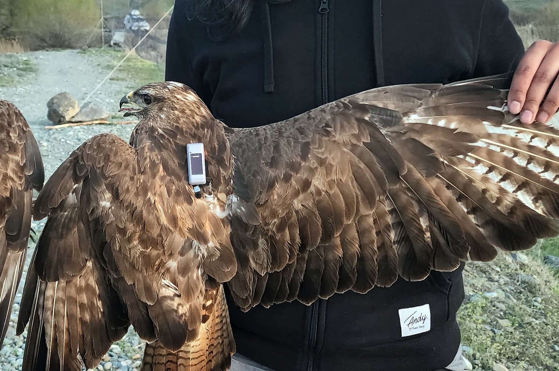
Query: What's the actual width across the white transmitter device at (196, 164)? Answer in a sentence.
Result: I'd say 2.3 cm.
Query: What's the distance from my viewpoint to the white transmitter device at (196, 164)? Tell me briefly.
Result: Somewhere near 85.5 cm.
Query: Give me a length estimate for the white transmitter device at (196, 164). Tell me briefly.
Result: Around 5.5 cm long.
